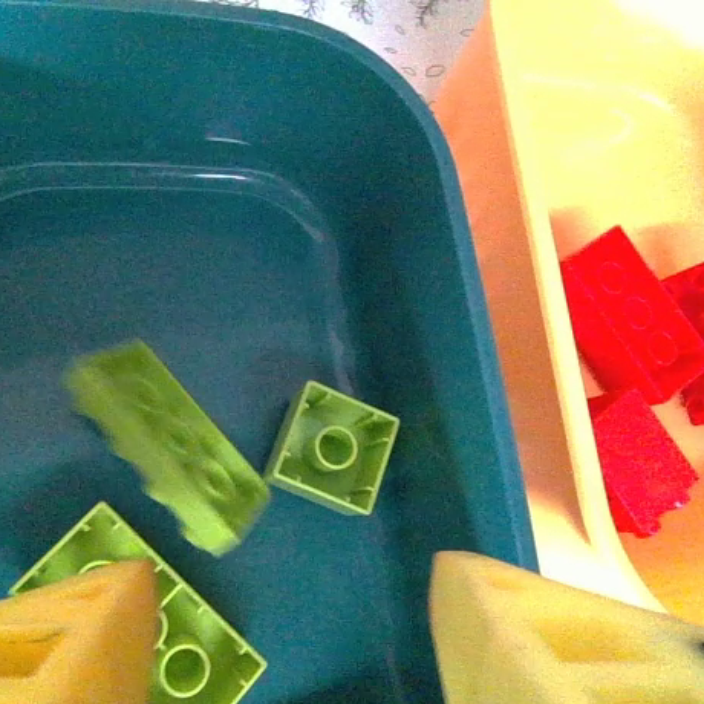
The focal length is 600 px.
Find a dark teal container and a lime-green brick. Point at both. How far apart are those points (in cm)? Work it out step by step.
Dark teal container: at (31, 184), depth ~ 19.5 cm
Lime-green brick: at (334, 444), depth ~ 18.2 cm
Offset in the image plane ~ 12.9 cm
Depth offset = 19.5 - 18.2 = 1.3 cm
Total distance = sqrt(offset in the image plane**2 + depth offset**2) = sqrt(12.9**2 + 1.3**2) = 13.0 cm
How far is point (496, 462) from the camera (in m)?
0.150
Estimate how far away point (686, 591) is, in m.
0.223
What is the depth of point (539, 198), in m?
0.172
